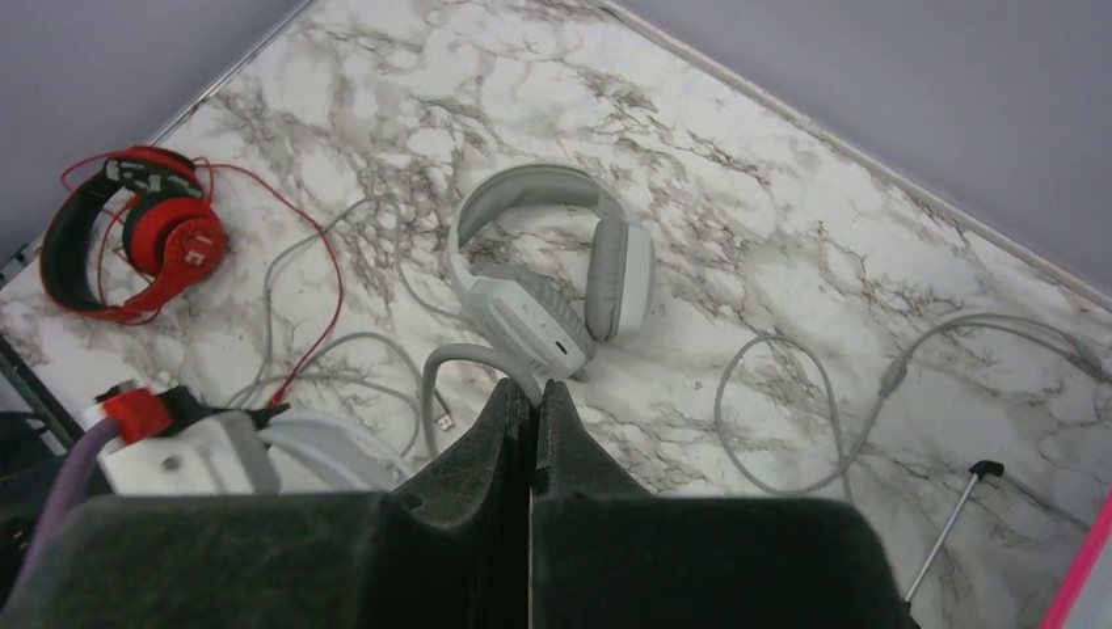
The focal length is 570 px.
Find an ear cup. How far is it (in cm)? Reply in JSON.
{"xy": [611, 232], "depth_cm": 47.6}
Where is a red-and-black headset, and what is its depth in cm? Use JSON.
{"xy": [175, 241], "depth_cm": 53.5}
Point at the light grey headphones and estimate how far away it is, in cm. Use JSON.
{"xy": [519, 308], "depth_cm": 45.9}
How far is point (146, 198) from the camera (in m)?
0.538
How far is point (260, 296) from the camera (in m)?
0.590
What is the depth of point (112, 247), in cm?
62.0
